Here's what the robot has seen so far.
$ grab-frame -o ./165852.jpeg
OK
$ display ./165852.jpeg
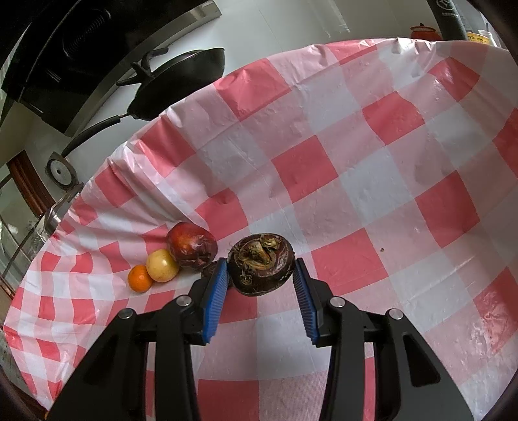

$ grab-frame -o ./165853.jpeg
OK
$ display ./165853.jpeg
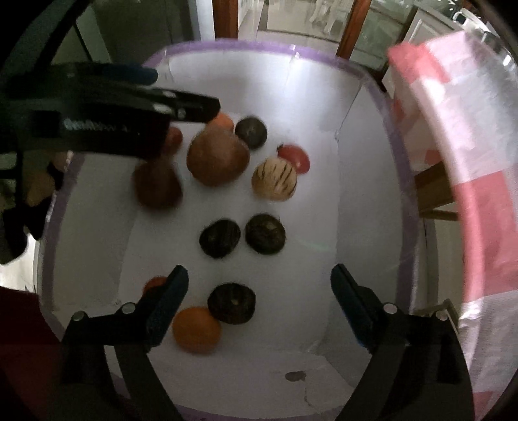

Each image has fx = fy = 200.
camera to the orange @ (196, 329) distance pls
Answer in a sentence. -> Measured from the camera, the orange @ (196, 329) is 15.9 cm away.
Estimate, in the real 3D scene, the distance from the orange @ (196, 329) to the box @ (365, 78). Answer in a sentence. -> Between the orange @ (196, 329) and the box @ (365, 78), the distance is 32.2 cm.
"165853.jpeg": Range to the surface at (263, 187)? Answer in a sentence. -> The depth at the surface at (263, 187) is 20.9 cm.
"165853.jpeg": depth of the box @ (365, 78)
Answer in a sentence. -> In camera coordinates, the box @ (365, 78) has a depth of 16.6 cm.
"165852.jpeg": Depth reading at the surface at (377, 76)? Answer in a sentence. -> Looking through the camera, the surface at (377, 76) is about 14.1 cm away.
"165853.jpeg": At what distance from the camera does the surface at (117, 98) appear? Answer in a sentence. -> From where the picture was taken, the surface at (117, 98) is about 6.2 cm away.
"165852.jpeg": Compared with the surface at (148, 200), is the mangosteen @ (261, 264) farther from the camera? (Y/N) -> N
